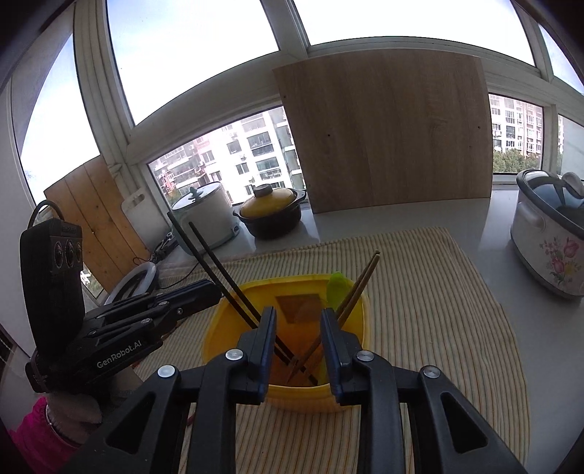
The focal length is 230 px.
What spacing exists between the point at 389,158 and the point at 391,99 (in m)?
0.15

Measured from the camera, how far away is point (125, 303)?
0.16 m

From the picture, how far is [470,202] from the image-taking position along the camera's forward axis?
46.9 centimetres

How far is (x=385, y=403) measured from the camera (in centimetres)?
5.3

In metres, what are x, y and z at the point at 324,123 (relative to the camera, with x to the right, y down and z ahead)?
(0.074, -0.311, 0.473)

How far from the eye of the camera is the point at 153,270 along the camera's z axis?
526mm

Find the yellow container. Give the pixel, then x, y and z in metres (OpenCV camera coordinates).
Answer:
[288,396], at (-0.003, 0.098, 0.131)

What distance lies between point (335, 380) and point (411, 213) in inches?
20.91

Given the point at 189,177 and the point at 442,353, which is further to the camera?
the point at 189,177

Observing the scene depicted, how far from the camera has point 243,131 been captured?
0.61m

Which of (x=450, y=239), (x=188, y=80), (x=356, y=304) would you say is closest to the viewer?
(x=356, y=304)

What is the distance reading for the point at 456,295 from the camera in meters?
0.28

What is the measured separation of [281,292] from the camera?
0.775ft

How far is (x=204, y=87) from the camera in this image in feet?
1.55

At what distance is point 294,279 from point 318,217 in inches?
15.65

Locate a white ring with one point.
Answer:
[131, 284]

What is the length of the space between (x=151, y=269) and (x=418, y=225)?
685 mm

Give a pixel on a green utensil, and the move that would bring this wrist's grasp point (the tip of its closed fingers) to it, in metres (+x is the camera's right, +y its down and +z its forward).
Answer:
[338, 288], offset (0.040, -0.003, 0.074)

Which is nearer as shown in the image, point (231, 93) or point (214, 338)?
point (214, 338)

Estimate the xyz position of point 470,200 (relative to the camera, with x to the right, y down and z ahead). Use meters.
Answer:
(0.495, -0.147, 0.473)
